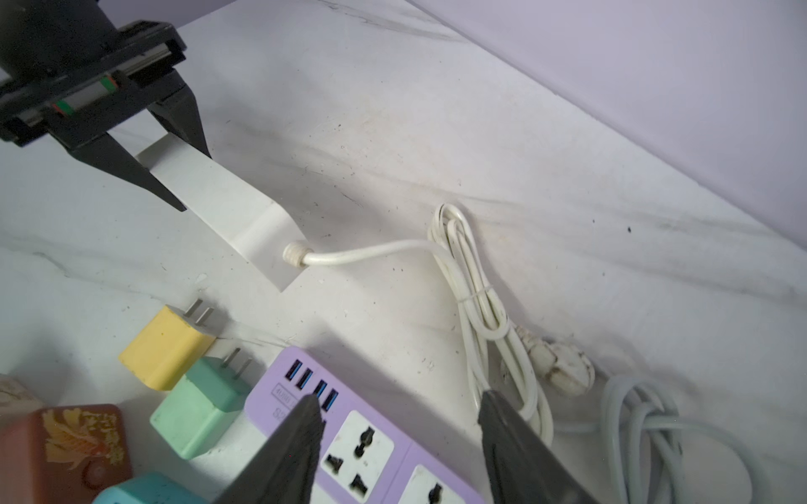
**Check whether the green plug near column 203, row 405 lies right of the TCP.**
no

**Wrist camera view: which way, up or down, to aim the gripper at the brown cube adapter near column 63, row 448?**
down

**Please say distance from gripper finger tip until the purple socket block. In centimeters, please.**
13

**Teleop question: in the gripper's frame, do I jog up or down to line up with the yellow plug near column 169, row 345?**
down

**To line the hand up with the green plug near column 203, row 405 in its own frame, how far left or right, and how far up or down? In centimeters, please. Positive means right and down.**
[-13, 8]

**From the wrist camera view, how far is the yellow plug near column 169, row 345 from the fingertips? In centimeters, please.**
20

